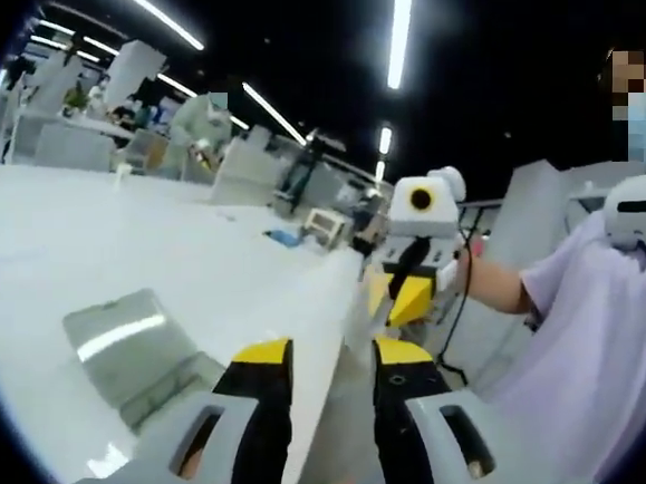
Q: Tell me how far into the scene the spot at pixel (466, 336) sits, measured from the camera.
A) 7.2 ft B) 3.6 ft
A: A) 7.2 ft
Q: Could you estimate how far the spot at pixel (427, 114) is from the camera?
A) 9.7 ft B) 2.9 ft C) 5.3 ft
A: A) 9.7 ft
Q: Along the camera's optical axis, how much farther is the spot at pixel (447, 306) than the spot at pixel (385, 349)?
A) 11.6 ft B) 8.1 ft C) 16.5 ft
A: B) 8.1 ft
